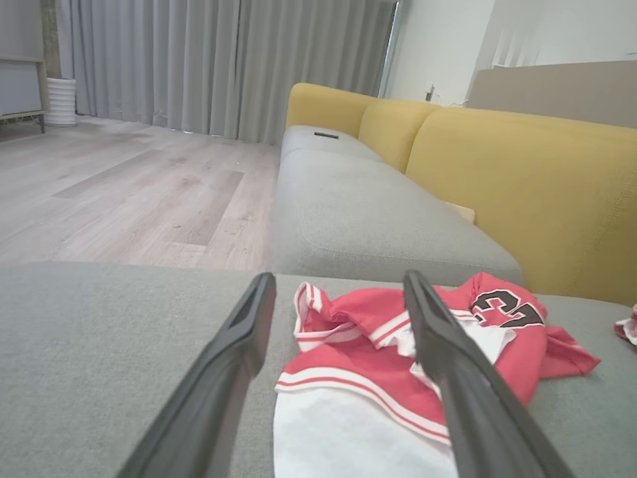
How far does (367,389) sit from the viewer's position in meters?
0.226

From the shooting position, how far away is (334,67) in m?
3.386

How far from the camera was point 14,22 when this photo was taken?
2.385 metres

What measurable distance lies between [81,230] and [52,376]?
3.889 ft

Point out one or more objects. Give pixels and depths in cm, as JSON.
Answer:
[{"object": "garment", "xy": [344, 371], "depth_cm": 23.5}, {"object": "yellow backrest", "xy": [563, 186], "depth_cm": 70.7}]

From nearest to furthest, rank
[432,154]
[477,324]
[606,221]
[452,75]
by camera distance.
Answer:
[477,324], [606,221], [432,154], [452,75]

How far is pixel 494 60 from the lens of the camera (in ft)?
5.387

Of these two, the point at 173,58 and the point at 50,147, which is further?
the point at 173,58

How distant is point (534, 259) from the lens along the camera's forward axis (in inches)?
29.54

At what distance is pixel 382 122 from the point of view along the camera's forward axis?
2.124 metres

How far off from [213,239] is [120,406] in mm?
1124

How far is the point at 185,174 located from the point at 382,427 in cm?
211.5

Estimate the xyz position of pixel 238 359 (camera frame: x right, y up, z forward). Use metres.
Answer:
(-0.018, -0.028, 0.075)

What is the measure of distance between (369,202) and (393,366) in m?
0.617

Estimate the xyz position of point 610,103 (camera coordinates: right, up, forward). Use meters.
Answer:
(0.883, 0.413, 0.918)

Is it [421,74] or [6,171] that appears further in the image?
[421,74]

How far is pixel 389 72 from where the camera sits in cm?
317.3

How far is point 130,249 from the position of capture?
1.151 meters
